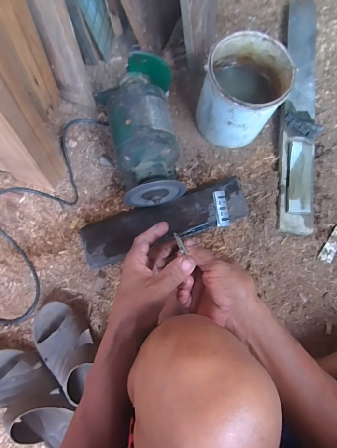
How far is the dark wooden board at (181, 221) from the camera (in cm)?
67.8
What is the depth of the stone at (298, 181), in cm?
69.4
